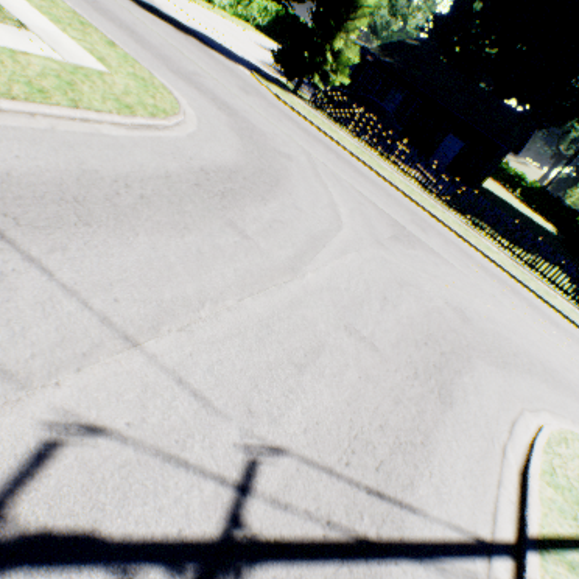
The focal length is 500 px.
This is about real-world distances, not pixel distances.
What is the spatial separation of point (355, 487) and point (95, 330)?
9.85ft

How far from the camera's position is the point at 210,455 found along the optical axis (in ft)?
14.2

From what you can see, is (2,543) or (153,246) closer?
(2,543)

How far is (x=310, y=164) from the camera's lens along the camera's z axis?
14.8m

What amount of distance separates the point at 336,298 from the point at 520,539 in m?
4.17

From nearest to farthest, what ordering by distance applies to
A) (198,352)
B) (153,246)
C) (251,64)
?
1. (198,352)
2. (153,246)
3. (251,64)

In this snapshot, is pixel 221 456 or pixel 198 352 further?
pixel 198 352

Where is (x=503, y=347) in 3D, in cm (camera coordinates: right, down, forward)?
(474, 130, 1122)

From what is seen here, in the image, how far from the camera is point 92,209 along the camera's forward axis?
249 inches

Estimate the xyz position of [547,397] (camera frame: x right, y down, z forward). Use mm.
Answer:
(5196, 2188, 10243)

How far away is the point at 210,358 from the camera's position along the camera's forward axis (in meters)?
5.32

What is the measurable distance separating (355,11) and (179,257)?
20.6m

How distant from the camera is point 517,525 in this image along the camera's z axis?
616 cm

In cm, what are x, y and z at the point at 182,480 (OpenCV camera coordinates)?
(-86, 153, 396)

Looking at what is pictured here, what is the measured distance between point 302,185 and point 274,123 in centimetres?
499

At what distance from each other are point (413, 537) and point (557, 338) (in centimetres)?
1193

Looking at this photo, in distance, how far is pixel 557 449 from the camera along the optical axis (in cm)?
833

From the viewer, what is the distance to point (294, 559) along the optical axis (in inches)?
157

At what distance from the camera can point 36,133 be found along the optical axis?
7.08 meters

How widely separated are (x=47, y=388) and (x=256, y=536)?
2.03m

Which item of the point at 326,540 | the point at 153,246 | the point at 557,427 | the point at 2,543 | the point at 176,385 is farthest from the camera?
the point at 557,427

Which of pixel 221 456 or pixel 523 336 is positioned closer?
pixel 221 456

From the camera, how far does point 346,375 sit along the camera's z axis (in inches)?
260
